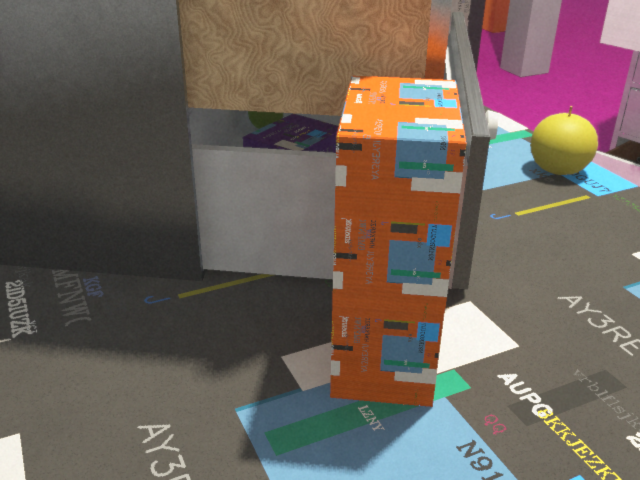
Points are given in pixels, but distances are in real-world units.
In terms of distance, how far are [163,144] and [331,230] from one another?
0.134 meters

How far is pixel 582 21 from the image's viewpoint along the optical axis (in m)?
3.864

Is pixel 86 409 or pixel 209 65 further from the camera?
pixel 209 65

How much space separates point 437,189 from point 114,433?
23.1 cm

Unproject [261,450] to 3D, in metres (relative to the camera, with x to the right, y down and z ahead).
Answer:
(-0.033, 0.119, 0.390)

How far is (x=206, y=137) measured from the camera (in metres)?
0.667

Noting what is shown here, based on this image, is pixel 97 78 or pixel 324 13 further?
pixel 97 78

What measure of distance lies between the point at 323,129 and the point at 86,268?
0.284m

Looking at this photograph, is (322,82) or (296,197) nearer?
(322,82)

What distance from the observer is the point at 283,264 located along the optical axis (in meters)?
0.529

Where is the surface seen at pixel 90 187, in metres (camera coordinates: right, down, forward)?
(-0.167, -0.038, 0.504)

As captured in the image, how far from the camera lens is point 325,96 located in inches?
17.96

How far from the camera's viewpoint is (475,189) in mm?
474

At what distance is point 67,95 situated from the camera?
0.469 metres

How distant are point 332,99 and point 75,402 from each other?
0.823 feet

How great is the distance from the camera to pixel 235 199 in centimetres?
50.5

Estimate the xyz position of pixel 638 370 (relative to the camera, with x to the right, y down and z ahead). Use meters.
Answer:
(0.208, 0.085, 0.451)

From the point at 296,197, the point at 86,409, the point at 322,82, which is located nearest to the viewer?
the point at 86,409

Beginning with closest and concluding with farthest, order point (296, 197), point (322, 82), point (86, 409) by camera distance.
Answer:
1. point (86, 409)
2. point (322, 82)
3. point (296, 197)

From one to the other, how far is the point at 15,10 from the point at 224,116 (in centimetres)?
30.2

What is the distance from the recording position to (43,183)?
1.665 ft

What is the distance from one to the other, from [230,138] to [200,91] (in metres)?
0.294

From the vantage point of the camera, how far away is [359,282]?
38.0 centimetres
